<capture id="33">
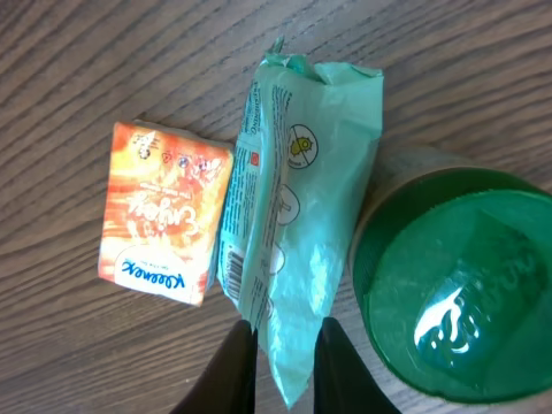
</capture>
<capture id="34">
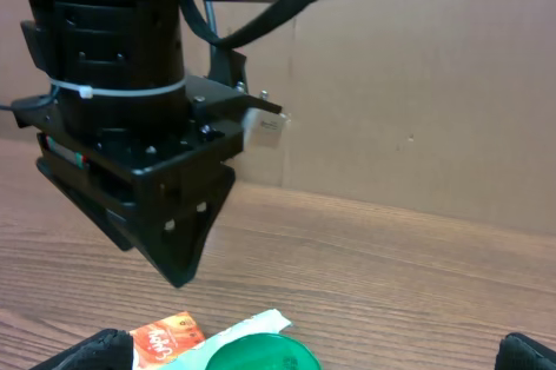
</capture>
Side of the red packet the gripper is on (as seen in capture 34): right
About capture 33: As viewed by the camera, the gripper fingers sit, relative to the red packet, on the right.
